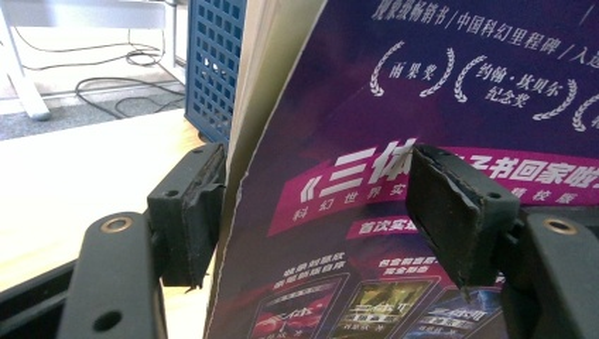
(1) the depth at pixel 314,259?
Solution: 132 mm
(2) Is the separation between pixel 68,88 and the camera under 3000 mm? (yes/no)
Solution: Yes
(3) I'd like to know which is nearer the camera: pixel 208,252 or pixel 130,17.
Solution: Pixel 208,252
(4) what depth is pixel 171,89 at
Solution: 1673 mm
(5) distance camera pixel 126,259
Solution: 61 mm
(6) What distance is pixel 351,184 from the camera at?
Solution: 117 mm
